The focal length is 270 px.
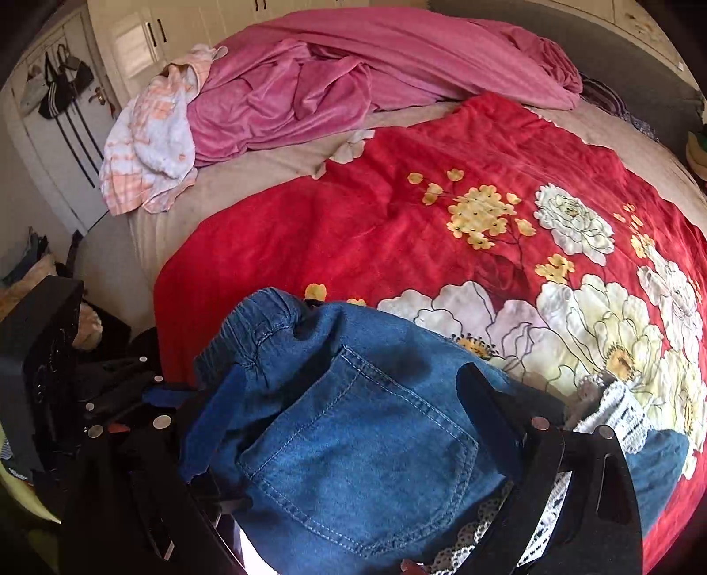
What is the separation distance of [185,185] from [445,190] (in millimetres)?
403

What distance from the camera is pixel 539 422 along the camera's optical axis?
6.2 cm

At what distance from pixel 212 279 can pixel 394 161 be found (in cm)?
24.2

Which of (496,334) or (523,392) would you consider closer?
(523,392)

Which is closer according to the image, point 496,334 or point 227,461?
point 227,461

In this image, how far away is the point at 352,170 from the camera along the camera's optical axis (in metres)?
0.31

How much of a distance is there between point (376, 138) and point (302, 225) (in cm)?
17.0

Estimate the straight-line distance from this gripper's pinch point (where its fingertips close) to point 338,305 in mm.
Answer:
33

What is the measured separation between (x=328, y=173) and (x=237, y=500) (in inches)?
13.52

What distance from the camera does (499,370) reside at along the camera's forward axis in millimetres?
140

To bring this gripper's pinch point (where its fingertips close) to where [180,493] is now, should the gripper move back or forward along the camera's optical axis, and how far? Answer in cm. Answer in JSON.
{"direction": "back", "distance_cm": 8.8}

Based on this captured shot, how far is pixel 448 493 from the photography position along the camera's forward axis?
0.360ft

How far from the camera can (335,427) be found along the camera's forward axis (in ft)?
0.44

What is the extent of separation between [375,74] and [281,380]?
58.2cm

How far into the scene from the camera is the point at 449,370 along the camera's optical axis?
0.437ft

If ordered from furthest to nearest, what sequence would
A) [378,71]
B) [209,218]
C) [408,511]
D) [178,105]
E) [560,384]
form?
1. [378,71]
2. [178,105]
3. [209,218]
4. [560,384]
5. [408,511]

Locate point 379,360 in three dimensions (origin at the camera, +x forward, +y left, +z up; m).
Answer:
(0.132, -0.014, -0.034)

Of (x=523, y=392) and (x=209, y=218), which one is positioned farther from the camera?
(x=209, y=218)

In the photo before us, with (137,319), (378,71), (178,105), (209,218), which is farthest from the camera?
(137,319)

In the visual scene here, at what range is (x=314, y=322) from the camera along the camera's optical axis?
138 millimetres

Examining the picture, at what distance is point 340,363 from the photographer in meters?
0.13

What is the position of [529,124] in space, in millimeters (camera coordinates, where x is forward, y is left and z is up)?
(377, -355, 332)

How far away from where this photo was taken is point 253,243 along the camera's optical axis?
0.25 metres

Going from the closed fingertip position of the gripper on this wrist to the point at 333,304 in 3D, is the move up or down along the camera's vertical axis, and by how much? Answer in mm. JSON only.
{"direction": "up", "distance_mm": 29}

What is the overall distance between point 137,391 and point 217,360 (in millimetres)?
74

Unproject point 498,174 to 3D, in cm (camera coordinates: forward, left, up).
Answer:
(25.5, -16.8, 13.1)

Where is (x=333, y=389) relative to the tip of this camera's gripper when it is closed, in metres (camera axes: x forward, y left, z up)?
(-0.001, 0.009, -0.012)
